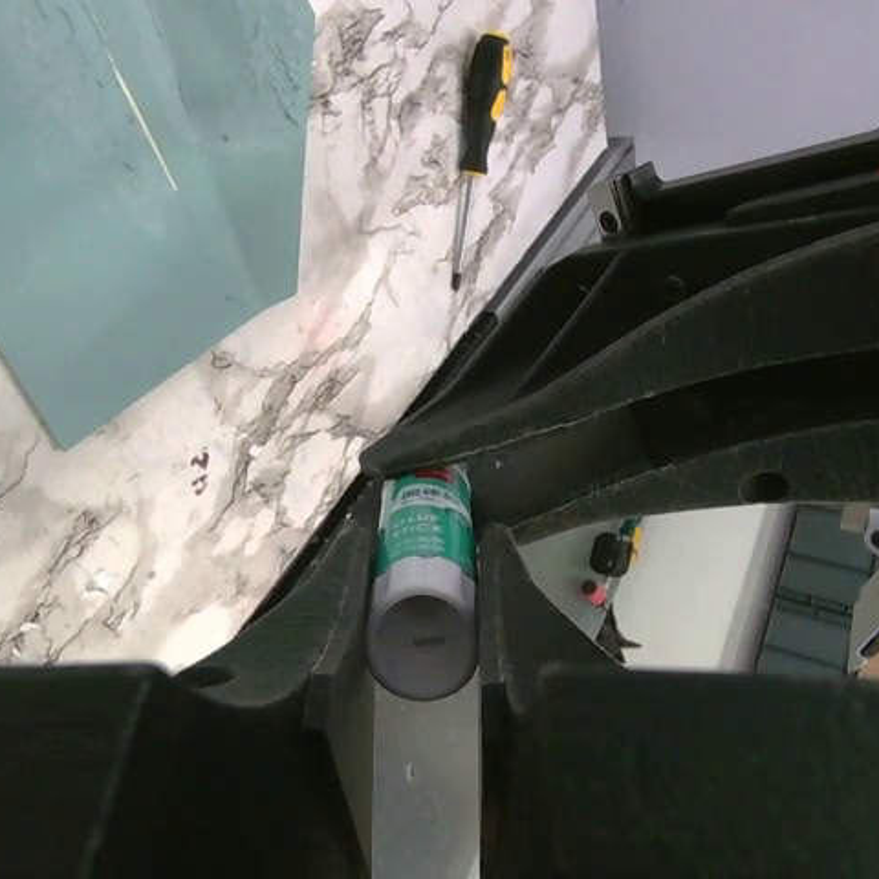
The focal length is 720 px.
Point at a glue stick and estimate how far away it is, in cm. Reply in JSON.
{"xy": [420, 630], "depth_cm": 9.1}
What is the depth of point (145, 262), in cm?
27.8
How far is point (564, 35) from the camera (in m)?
0.561
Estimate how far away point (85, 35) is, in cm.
24.0
